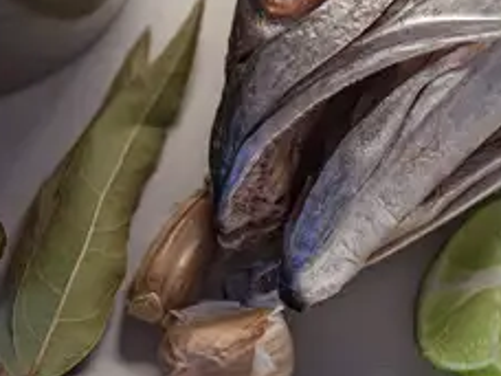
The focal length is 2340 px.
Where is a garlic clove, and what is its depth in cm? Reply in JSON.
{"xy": [229, 357], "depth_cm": 47.5}
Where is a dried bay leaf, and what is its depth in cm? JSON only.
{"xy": [84, 225], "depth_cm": 49.5}
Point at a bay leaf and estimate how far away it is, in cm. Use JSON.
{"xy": [34, 238], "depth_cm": 49.7}
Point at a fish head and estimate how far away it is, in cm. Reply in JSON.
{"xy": [372, 3], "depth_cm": 45.5}
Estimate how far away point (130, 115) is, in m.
0.516
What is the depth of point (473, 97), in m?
0.467
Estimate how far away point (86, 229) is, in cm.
49.5
